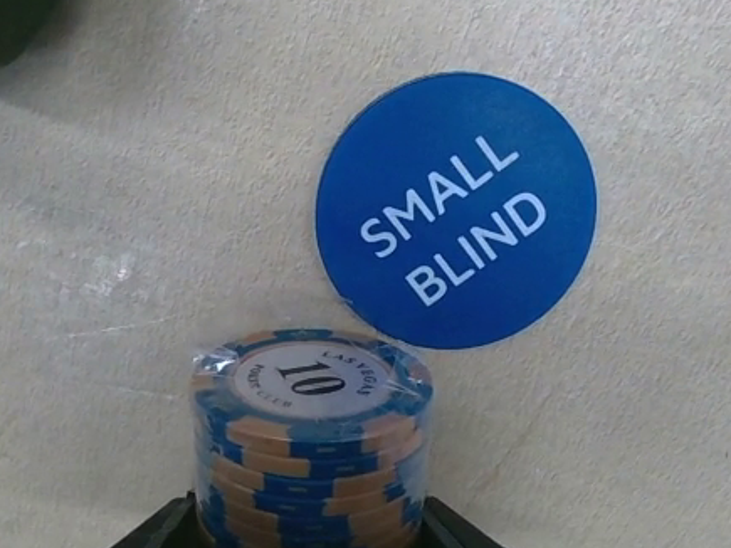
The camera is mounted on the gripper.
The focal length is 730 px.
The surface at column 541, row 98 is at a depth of 12.7 centimetres.
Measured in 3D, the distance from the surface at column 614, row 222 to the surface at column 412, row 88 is 4.4 centimetres.
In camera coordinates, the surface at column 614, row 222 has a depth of 13.5 centimetres.
